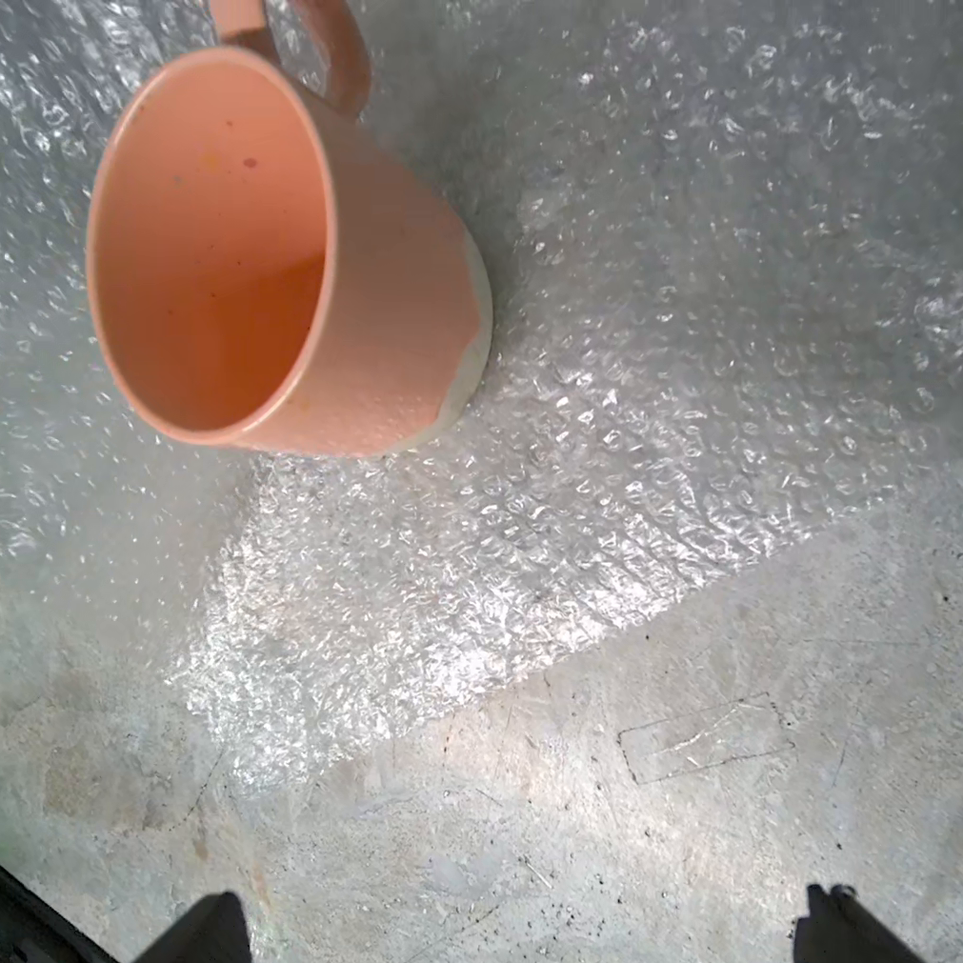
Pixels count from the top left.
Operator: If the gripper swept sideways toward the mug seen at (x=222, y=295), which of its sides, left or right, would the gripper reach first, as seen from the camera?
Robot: right
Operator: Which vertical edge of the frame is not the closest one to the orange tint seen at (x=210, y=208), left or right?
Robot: right
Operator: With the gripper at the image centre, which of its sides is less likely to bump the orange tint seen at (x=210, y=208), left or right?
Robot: right
